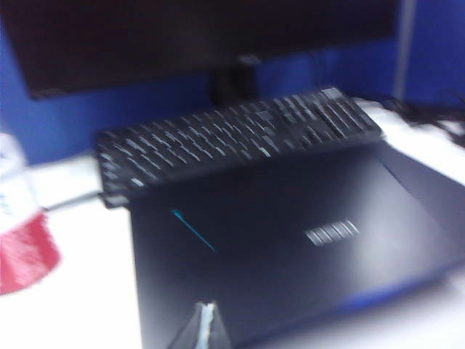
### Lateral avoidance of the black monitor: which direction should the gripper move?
right

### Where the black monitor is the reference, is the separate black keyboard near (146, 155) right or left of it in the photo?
right

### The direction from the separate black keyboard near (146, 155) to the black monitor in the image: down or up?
up

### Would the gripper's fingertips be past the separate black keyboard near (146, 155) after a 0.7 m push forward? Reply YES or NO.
YES

